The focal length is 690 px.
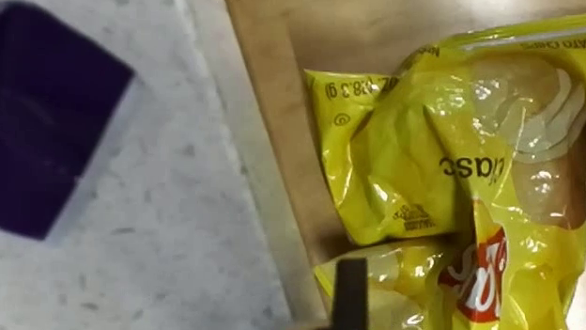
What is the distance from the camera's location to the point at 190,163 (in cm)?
15.1

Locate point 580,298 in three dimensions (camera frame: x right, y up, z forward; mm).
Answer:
(134, -62, 307)

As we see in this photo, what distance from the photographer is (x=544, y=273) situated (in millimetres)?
274

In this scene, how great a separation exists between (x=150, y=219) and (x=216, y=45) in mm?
40

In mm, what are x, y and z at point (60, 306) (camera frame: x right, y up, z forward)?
(-52, -32, 159)

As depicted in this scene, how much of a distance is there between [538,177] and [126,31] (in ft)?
0.61

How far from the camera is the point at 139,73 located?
148 millimetres

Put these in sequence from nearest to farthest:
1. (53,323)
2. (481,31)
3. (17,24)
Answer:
(17,24)
(53,323)
(481,31)

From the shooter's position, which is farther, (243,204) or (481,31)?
(481,31)

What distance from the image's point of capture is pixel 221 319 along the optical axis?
6.16 inches

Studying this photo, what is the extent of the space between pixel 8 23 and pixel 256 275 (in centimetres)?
6.9

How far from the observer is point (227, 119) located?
14.9cm

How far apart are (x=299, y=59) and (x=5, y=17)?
187 mm

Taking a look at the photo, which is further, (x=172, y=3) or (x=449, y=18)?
(x=449, y=18)

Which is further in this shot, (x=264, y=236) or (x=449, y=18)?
(x=449, y=18)

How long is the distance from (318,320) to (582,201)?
16.2 centimetres

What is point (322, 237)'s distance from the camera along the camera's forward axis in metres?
0.32

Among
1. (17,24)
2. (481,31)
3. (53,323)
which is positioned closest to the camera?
(17,24)

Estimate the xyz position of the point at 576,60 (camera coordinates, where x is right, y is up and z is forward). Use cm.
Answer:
(11.6, 4.3, 27.6)

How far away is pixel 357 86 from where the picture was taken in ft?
0.99

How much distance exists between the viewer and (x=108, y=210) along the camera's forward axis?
0.507 feet

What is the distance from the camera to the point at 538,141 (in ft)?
0.89
